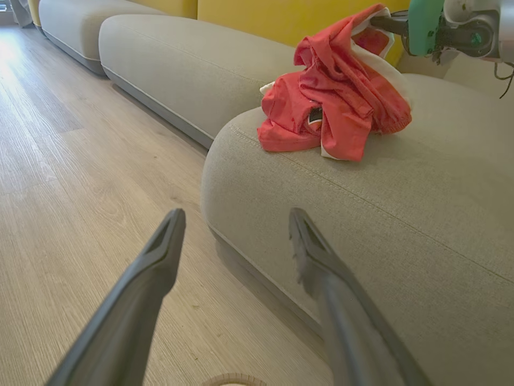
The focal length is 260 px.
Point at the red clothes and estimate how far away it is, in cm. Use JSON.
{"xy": [331, 96], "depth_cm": 36.1}
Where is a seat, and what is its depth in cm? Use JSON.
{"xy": [438, 203], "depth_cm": 31.9}
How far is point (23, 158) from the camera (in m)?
0.849
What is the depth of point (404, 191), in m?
0.333
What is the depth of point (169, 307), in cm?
52.8
